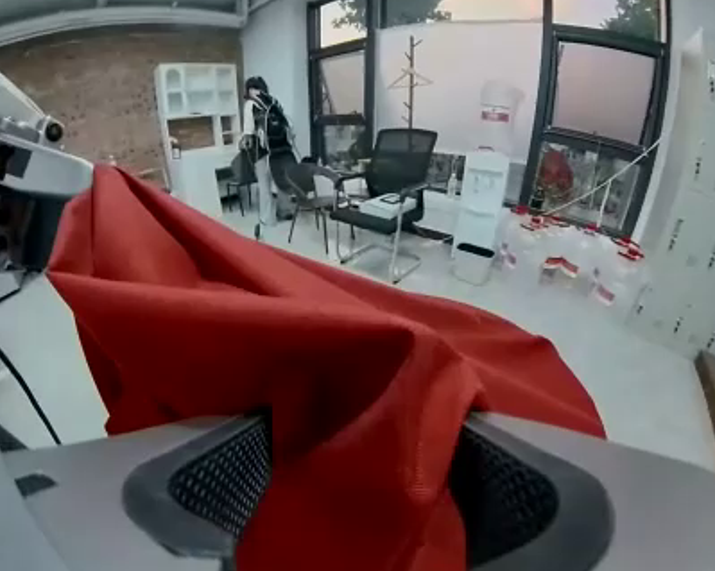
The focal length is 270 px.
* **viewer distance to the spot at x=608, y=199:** 1.62 meters
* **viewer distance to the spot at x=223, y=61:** 2.82 meters
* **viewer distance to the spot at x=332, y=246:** 2.27 meters
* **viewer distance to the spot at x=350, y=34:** 2.30 meters
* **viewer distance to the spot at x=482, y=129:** 1.58 meters
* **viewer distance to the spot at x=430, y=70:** 2.03 meters
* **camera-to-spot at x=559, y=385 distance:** 0.32 meters
